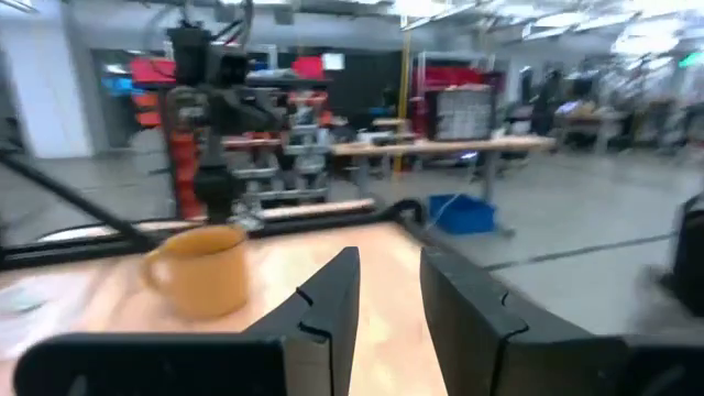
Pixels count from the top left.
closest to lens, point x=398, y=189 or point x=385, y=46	point x=398, y=189
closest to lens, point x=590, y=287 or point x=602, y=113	point x=590, y=287
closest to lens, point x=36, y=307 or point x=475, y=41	point x=36, y=307
